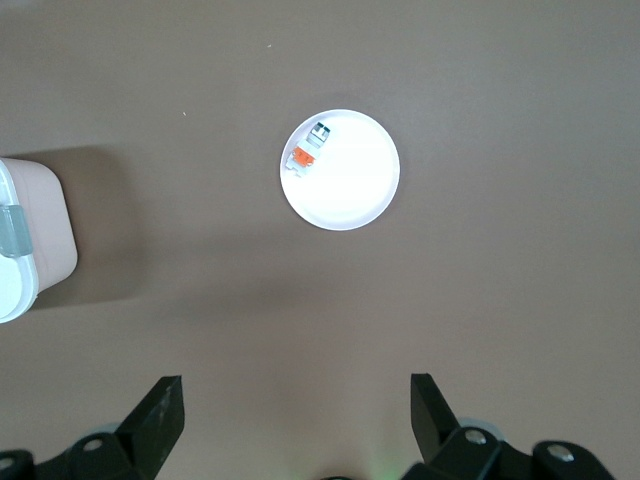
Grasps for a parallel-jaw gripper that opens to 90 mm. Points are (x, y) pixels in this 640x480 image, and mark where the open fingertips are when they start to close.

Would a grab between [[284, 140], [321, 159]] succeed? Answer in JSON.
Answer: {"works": true}

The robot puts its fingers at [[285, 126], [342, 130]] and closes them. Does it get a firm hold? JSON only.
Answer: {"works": false, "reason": "off_balance"}

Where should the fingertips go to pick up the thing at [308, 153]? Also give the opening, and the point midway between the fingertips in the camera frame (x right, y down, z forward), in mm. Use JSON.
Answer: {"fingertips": [[285, 126], [329, 160]], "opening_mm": 85, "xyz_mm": [-23, -151, 599]}

